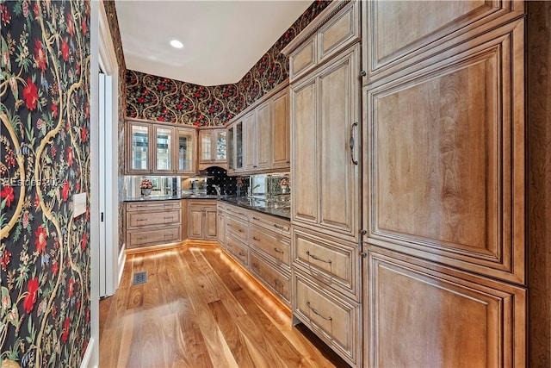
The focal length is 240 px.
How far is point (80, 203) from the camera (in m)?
1.256
